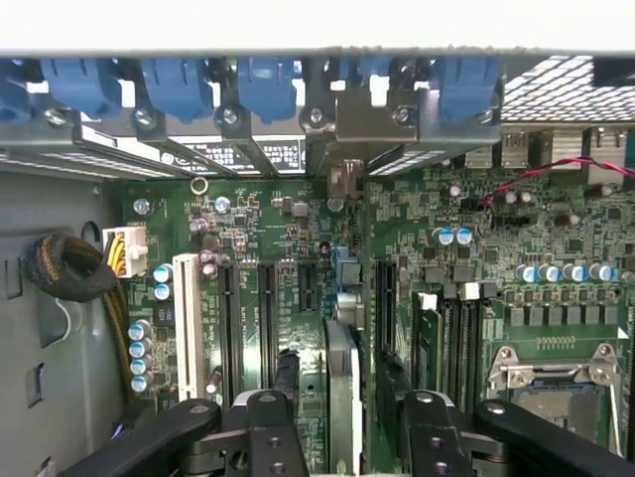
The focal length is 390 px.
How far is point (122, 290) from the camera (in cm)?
20.3
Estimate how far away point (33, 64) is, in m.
0.085
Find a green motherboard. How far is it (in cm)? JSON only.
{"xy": [298, 238], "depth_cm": 20.4}
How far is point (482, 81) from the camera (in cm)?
8.0
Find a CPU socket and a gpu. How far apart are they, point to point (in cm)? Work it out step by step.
CPU socket: pixel (556, 387), depth ~ 21.3 cm
Gpu: pixel (342, 397), depth ~ 13.8 cm
Gap across the image ~ 12.5 cm
Depth gap = 21.3 - 13.8 = 7.5 cm
Distance = sqrt(gap across the image**2 + depth gap**2) = sqrt(12.5**2 + 7.5**2) = 14.6 cm
